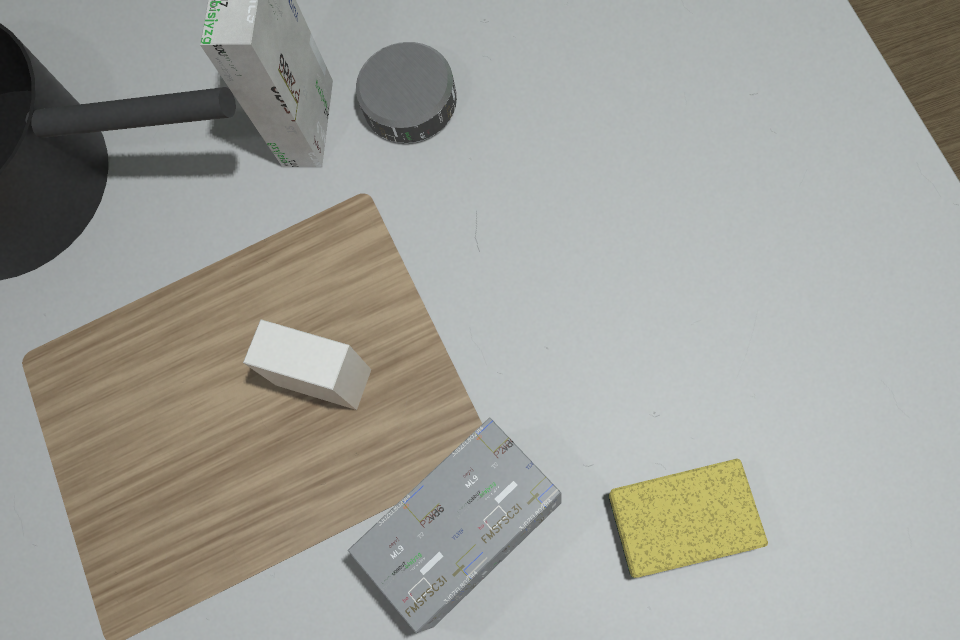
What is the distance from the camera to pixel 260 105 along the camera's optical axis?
640 millimetres

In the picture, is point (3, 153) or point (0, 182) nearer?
point (0, 182)

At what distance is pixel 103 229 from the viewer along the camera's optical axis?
0.735 m

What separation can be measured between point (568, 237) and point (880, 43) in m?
1.122

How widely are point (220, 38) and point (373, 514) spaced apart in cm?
36.2

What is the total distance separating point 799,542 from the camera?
1.974 ft

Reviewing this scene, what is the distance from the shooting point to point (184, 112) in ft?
1.978

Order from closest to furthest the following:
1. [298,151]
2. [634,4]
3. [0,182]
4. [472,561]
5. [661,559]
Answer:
[472,561] < [661,559] < [0,182] < [298,151] < [634,4]

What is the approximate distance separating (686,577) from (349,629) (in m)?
0.251

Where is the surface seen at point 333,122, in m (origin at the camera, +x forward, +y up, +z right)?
(0.746, 0.178, -0.132)

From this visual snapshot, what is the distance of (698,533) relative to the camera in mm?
582

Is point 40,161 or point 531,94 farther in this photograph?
point 531,94

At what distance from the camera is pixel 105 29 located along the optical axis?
0.802 m

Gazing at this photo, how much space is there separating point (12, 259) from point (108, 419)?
163 mm

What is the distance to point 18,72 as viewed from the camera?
75.4cm

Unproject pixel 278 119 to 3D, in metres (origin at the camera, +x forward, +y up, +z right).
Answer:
(0.658, 0.159, -0.160)

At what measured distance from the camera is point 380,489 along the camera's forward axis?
0.641 m
